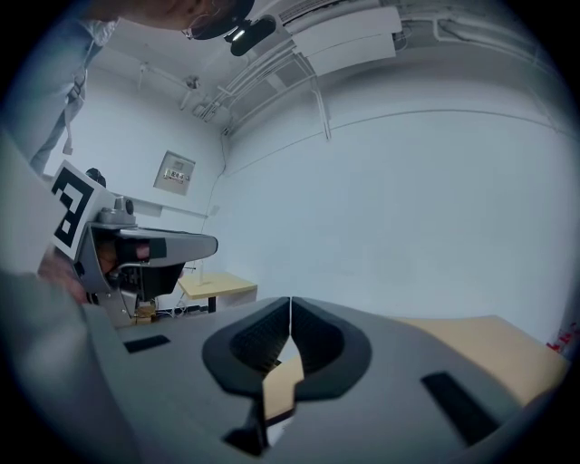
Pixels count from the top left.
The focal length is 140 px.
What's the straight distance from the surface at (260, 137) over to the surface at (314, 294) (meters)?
1.654 m

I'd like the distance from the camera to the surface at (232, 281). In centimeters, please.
106.0 cm

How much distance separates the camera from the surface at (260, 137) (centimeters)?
137.2 cm

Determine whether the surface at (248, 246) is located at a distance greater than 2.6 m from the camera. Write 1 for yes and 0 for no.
0

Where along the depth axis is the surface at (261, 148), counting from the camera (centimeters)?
131.5 cm

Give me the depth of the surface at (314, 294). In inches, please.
30.9 in

